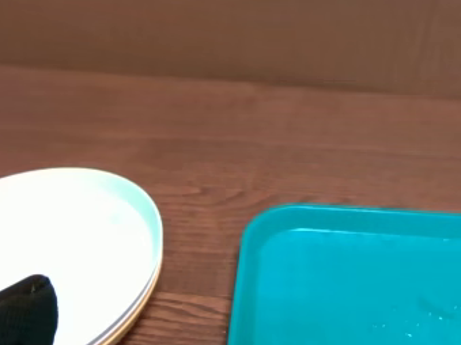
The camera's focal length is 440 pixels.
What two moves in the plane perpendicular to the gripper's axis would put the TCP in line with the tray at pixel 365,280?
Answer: 6.7 centimetres to the right, 15.4 centimetres down
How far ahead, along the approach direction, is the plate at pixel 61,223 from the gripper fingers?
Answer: 20.7 centimetres
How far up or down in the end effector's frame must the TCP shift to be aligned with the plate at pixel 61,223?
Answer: 13.3 centimetres down
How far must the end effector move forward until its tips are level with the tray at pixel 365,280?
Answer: 17.0 centimetres
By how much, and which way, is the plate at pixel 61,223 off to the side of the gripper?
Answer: 16.2 centimetres to the left
